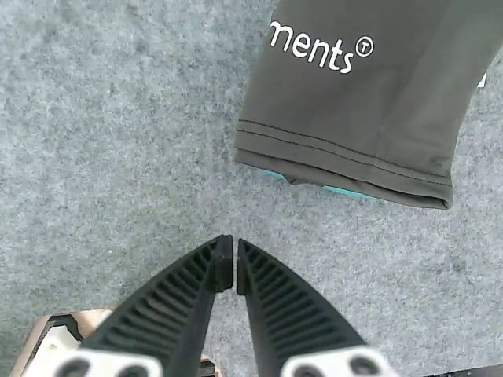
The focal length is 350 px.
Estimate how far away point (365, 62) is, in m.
0.23
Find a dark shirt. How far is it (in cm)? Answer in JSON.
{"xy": [369, 110], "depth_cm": 22.8}
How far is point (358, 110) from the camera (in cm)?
22.7
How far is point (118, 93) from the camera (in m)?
0.23
